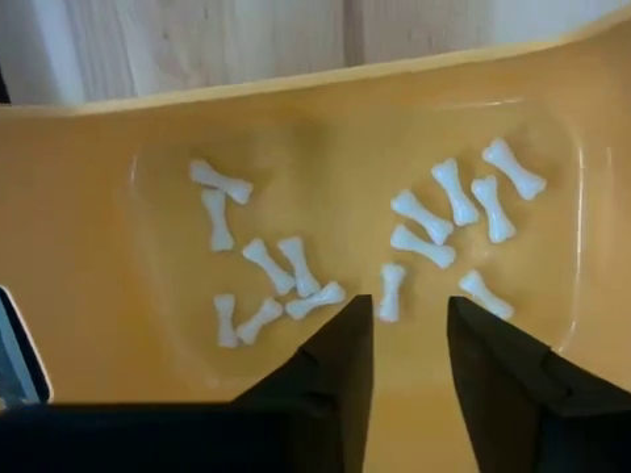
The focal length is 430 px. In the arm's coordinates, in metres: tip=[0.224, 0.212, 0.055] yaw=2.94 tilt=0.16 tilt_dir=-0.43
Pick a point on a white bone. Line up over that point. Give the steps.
White bone: at (498, 155)
Spot straight below the gripper: (423, 244)
Error right in the image ≈ 0.026 m
Error up in the image ≈ 0.034 m
Image right, in the arm's axes = (cos(yaw), sin(yaw)) = (cos(2.94), sin(2.94)) = (-0.980, 0.200)
Image up, in the arm's axes = (-sin(yaw), cos(yaw)) = (-0.200, -0.980)
Move = error right × image right + error up × image up = 0.026 × (-0.980, 0.200) + 0.034 × (-0.200, -0.980) = (-0.032, -0.028) m
Goal = tip + move = (0.224, 0.212) + (-0.032, -0.028) = (0.192, 0.184) m
Distance to move = √((-0.032)² + (-0.028)²) = 0.043 m
Lined up already (within 0.02 m)? 0.043 ≥ 0.02, so no
